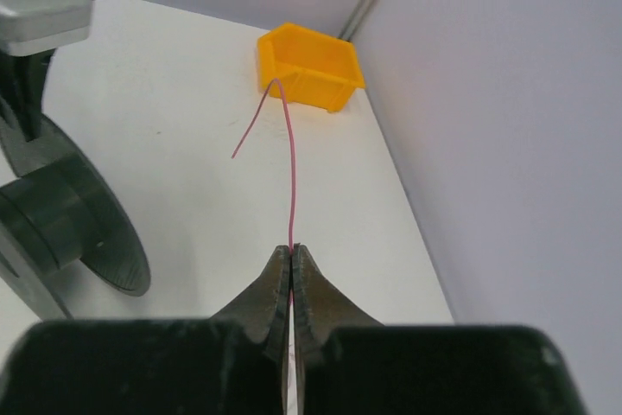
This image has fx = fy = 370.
Question: Before I pick it up, is the orange bin wider than 20cm?
Answer: no

Question: Work out how long the orange bin is.
Answer: 19.6cm

